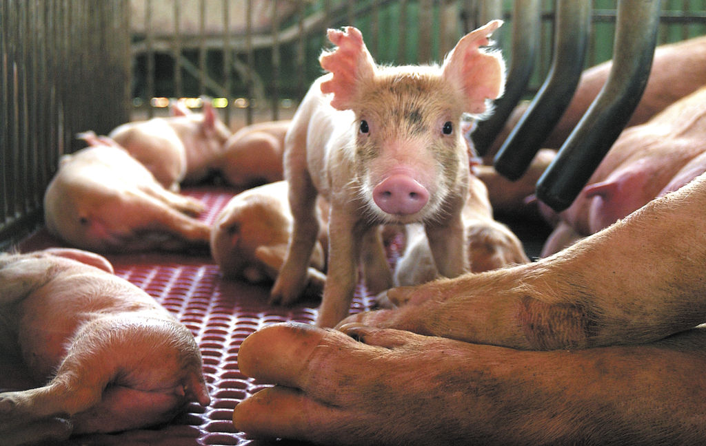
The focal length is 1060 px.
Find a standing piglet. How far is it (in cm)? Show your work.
Position in the image: (382, 157)
Opposite edges: (291, 301), (494, 20)
Apparent span = √((494 - 291)² + (301 - 20)²) = 347 px
Real span ≈ 30.0 cm
Depth = focal length × real span / apparent span = 1060 × 30.0 / 347 = 91.6 cm
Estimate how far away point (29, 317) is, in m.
0.86
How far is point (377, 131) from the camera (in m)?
0.88
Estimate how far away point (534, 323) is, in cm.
73.6
